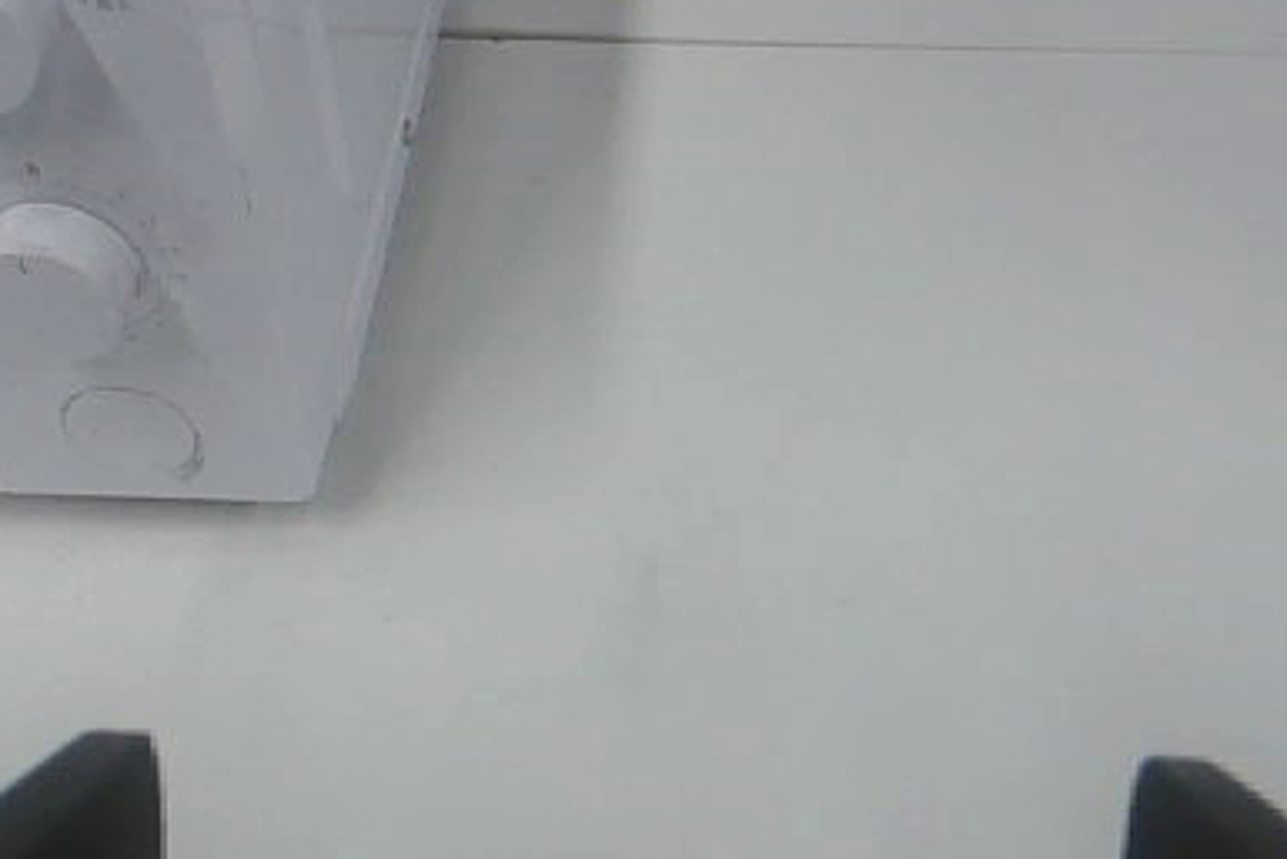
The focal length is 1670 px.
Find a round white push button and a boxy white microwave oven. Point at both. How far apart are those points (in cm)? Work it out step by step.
Round white push button: pixel (128, 429), depth ≈ 45.1 cm
Boxy white microwave oven: pixel (15, 1), depth ≈ 33.7 cm
Difference in the image plane ≈ 8.7 cm
Depth difference = 45.1 − 33.7 = 11.4 cm
Total distance = √(difference in the image plane² + depth difference²) = √(8.7² + 11.4²) = 14.3 cm
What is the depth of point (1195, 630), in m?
0.457
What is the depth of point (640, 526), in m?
0.483
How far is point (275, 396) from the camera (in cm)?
44.2
